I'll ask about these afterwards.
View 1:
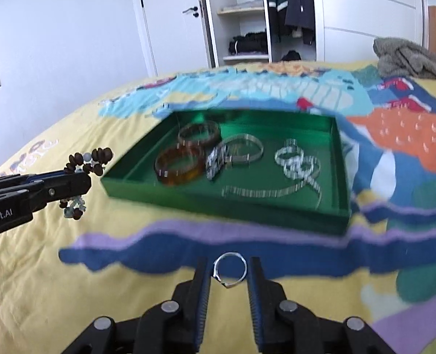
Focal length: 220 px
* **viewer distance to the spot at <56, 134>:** 658 mm
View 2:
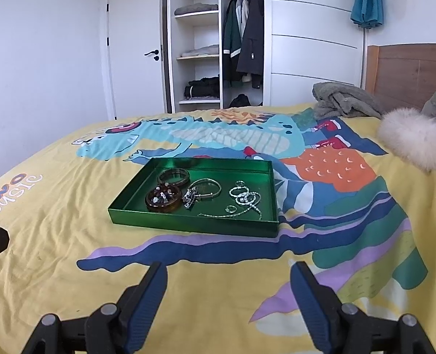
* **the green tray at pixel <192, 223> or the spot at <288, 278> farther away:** the green tray at pixel <192, 223>
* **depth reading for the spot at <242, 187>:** 466 mm
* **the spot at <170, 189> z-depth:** 458 mm
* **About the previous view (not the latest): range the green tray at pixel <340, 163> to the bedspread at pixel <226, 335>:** 223 mm
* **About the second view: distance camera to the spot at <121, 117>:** 2471 mm
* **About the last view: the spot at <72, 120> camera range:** 1951 mm
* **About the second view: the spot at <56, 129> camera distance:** 1760 mm
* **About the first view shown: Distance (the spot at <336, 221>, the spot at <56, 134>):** 871 mm
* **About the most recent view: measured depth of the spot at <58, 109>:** 1729 mm
